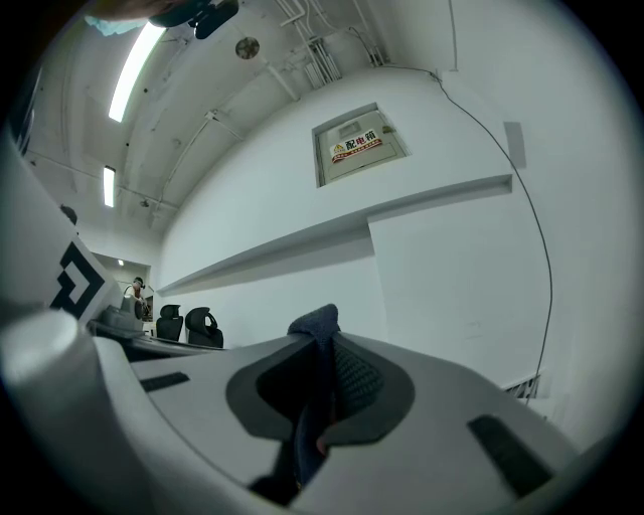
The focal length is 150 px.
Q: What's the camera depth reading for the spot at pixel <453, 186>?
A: 445 mm
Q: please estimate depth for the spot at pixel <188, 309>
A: 1559 mm
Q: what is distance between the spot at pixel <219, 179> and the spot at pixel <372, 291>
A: 1980 mm
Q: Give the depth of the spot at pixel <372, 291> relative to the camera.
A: 678 mm
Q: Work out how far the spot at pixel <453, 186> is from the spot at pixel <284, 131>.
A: 1343 mm
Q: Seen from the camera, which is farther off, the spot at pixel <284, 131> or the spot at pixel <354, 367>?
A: the spot at pixel <284, 131>
